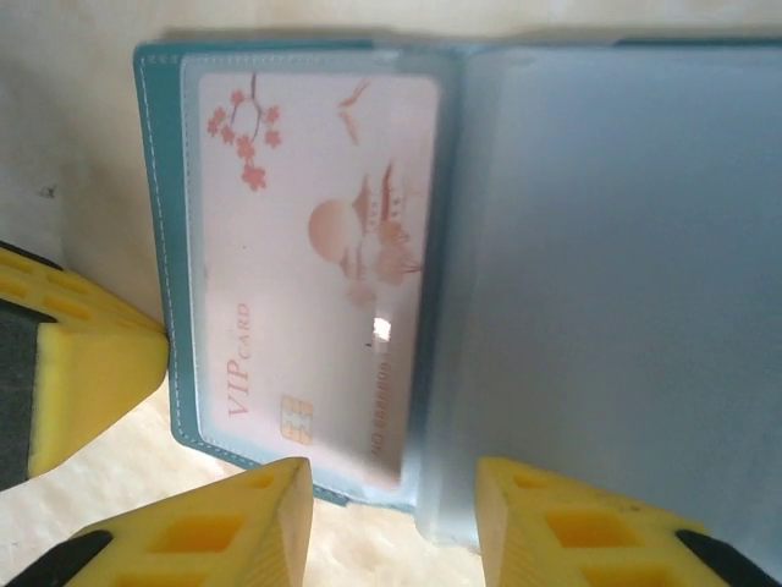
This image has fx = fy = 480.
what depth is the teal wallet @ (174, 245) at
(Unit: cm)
12.0 cm
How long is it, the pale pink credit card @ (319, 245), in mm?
86 mm
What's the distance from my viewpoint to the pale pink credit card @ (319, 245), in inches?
4.0 in
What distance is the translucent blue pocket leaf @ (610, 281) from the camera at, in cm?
8.3 cm
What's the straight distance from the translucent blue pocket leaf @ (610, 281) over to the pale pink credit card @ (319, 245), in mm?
57 mm
